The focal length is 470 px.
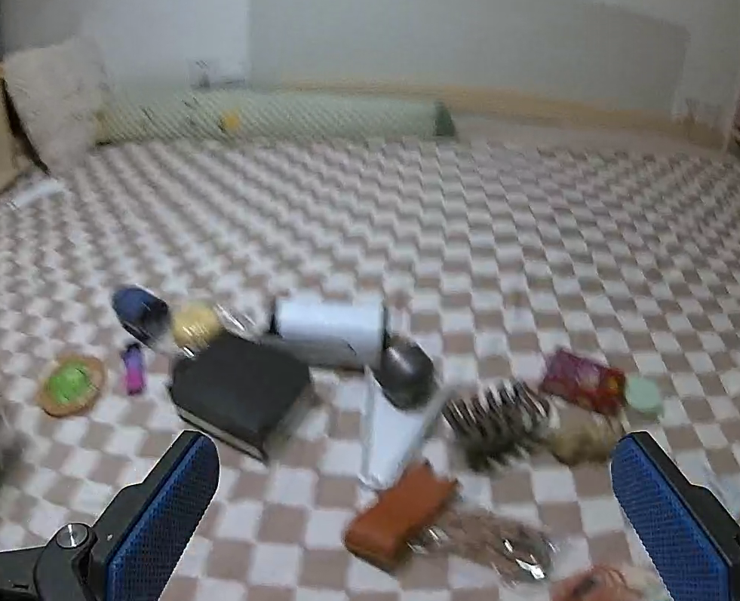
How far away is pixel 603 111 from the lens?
1095 mm

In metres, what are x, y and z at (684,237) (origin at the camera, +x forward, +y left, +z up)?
(0.710, -0.573, 0.117)

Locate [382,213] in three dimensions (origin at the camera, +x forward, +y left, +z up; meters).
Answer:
(0.787, -0.020, 0.149)

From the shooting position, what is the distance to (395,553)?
0.318 metres

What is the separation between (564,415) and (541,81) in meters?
0.970

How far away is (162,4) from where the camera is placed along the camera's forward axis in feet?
3.208

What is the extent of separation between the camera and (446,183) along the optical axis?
2.859ft

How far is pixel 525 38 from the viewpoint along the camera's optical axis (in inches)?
39.44

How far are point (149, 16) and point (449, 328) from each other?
1.162 meters

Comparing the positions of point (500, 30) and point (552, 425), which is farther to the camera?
point (500, 30)

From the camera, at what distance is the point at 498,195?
2.714ft

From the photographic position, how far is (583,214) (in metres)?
0.775

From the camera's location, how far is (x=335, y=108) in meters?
1.043

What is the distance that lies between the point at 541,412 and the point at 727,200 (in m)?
0.860

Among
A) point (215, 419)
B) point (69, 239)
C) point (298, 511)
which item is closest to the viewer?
point (298, 511)

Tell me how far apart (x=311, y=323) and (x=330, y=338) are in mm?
26

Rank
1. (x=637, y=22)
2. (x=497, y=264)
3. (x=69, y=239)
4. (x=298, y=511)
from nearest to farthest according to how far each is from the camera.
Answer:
(x=298, y=511) → (x=497, y=264) → (x=69, y=239) → (x=637, y=22)

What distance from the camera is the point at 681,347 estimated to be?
0.504 metres

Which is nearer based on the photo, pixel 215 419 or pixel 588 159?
pixel 215 419

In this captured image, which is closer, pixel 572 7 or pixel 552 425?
pixel 552 425

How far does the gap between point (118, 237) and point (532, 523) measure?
763 mm

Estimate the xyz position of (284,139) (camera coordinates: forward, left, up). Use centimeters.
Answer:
(104.4, 20.8, 37.7)

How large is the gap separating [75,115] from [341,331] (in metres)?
0.986
